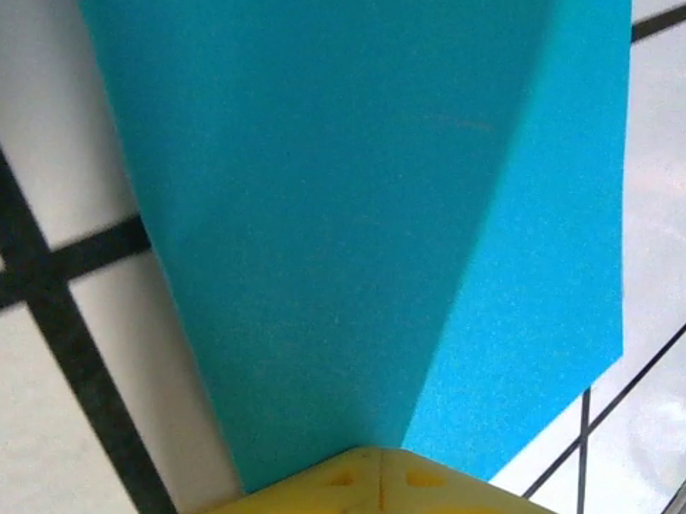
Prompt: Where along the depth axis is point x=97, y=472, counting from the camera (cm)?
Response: ~6.3 cm

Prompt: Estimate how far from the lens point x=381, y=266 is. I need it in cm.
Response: ~8.0 cm

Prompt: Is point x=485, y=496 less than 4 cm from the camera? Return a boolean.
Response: false

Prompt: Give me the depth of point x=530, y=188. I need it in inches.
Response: ~3.9 in

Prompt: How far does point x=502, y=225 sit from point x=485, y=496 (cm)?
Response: ~4.5 cm

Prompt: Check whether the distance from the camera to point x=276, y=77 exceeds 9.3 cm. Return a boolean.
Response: false

